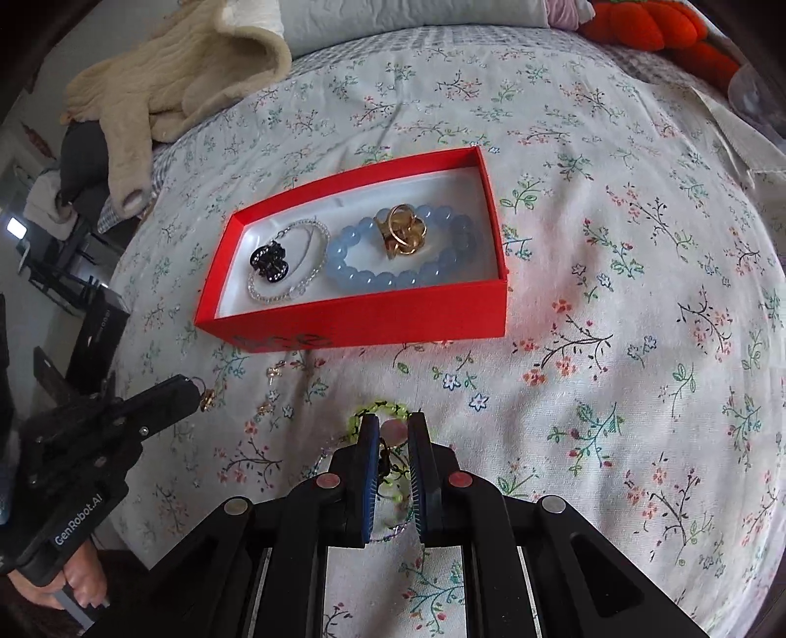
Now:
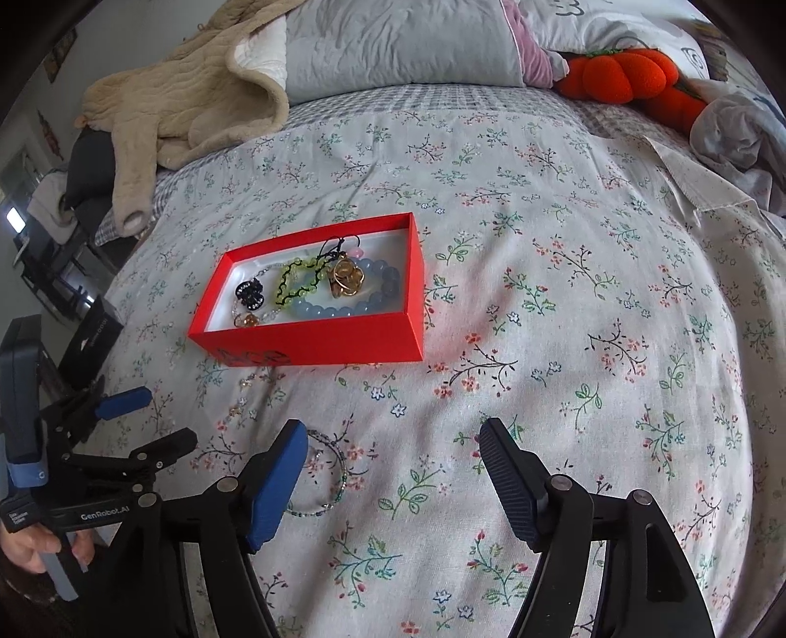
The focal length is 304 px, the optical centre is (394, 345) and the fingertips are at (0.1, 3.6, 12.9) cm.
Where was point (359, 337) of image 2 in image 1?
[433, 311]
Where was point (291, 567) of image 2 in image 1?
[355, 598]
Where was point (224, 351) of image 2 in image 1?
[244, 338]
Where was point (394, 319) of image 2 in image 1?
[486, 288]
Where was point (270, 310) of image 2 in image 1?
[299, 281]
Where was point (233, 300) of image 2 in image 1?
[248, 272]
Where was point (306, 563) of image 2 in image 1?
[374, 593]
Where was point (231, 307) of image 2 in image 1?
[247, 281]
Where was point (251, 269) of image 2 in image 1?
[268, 231]
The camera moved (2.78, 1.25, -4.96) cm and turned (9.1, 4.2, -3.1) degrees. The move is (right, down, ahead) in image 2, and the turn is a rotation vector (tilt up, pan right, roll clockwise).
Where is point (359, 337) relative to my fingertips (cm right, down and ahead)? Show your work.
Match in image 1: (433, 311)
Lens distortion: small
With the camera's turn undone = (433, 311) rotated by (-9.1, -4.2, 3.1) degrees = (411, 361)
Shift in x = 411 - 359 = 52 px
Pixels from centre = 411 - 394 = 17 px
Depth = (focal length * move right - pixels from centre * move ahead) / shift = (304 * 2.78 - 17 * (-4.96)) / 52 = (845.12 - (-84.32)) / 52 = 929.44 / 52 = 17.9 cm
Right of the camera = (x - centre x) * depth / focal length = (359 - 394) * 17.9 / 304 = -2.1 cm
Down from the camera = (y - centre y) * depth / focal length = (337 - 345) * 17.9 / 304 = -0.5 cm
From the fingertips = (right, down, depth) - fingertips = (-2.1, -0.5, 17.9) - (0.1, 3.6, 12.9) = (-2.2, -4.1, 5.0) cm
If I closed now, would that point be between the fingertips? no
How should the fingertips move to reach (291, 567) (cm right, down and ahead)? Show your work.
Match in image 1: (355, 598)
Lens distortion: too large to triangulate
Depth: about 14.6 cm
Right of the camera: about -6.5 cm
Down from the camera: about 14.1 cm
From the fingertips = (right, down, depth) - fingertips = (-6.5, 14.1, 14.6) - (0.1, 3.6, 12.9) = (-6.6, 10.5, 1.7) cm
If I closed now, would that point be between the fingertips? no
